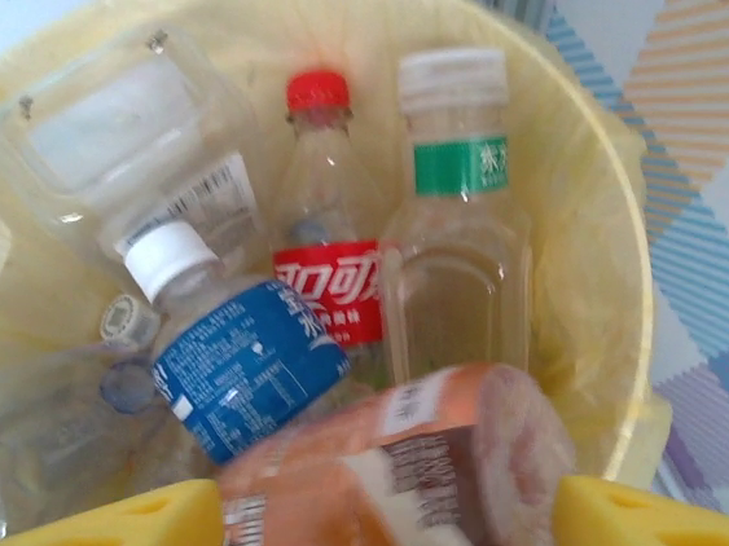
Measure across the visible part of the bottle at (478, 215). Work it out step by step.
True size ~ 5.0 cm
Edge pixels: (395, 215), (523, 215)
Apparent size = 523 - 395 = 128 px
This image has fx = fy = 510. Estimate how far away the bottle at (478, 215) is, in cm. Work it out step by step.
Depth = focal length * true size / apparent size = 510 * 5.0 / 128 = 19.9 cm
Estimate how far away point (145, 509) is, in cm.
7.8
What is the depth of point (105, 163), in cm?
18.4
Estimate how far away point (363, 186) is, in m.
0.248
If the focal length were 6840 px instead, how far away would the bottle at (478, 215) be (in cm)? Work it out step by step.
Depth = focal length * true size / apparent size = 6840 * 5.0 / 128 = 267.2 cm
